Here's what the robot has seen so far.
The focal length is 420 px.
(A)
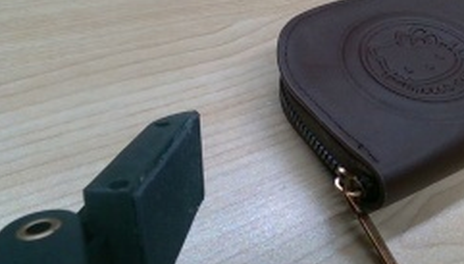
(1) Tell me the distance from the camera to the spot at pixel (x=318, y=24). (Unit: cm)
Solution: 16.6 cm
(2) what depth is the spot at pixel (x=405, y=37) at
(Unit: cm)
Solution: 16.1 cm
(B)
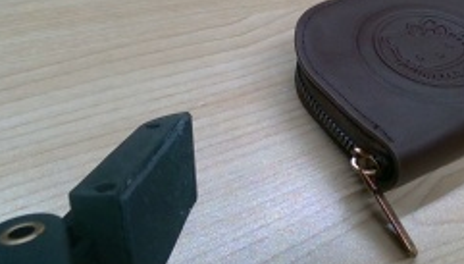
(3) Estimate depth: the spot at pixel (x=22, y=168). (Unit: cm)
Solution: 15.9 cm
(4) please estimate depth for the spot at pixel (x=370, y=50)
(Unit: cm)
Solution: 15.9 cm
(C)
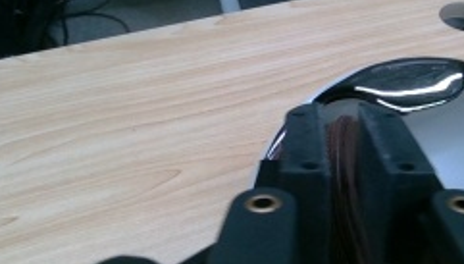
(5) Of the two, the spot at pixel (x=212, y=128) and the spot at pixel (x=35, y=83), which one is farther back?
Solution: the spot at pixel (x=35, y=83)
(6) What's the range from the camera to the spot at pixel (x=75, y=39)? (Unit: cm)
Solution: 161.7 cm
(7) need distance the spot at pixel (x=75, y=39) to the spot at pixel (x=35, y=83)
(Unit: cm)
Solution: 134.9 cm
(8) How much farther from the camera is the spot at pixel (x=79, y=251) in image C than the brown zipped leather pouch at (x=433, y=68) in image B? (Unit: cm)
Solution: 10.0 cm
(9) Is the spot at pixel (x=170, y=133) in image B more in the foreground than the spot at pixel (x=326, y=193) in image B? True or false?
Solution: true
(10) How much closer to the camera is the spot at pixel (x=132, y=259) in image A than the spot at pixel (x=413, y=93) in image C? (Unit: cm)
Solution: 6.2 cm
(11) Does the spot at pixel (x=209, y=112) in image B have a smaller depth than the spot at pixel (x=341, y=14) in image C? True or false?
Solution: true
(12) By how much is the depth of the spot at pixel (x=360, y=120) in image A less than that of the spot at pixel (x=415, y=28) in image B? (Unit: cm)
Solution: 3.1 cm
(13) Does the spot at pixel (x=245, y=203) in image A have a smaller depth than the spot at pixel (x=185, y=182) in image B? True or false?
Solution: false
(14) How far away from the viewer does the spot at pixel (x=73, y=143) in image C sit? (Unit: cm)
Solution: 31.2 cm
